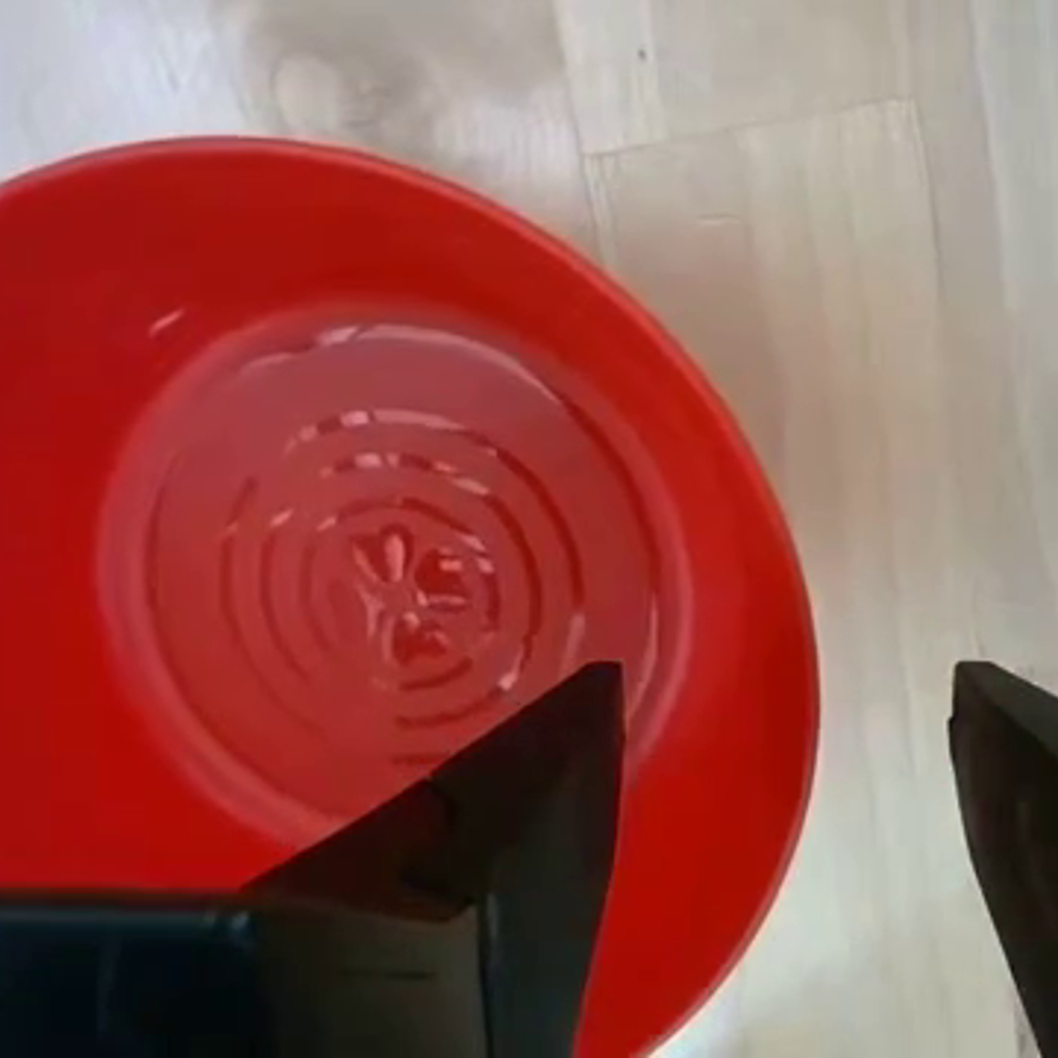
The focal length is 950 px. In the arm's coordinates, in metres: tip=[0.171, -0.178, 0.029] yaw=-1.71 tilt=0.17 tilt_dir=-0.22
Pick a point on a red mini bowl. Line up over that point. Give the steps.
Red mini bowl: pixel (280, 530)
Where the gripper would land: (740, 644)
Offset right in the picture: about -0.071 m
Offset up in the picture: about 0.013 m
Picture right, in the arm's axes = (cos(yaw), sin(yaw)) = (cos(-1.71), sin(-1.71)) = (-0.139, -0.990)
Picture up, in the arm's axes = (-sin(yaw), cos(yaw)) = (0.990, -0.139)
Move = offset right * picture right + offset up * picture up = -0.071 * (-0.139, -0.990) + 0.013 * (0.990, -0.139) = (0.023, 0.068) m
Goal = tip + move = (0.171, -0.178) + (0.023, 0.068) = (0.194, -0.110) m
Length of the move = sqrt(0.023^2 + 0.068^2) = 0.072 m
Already lined up (within 0.02 m)? 0.072 >= 0.02, so no
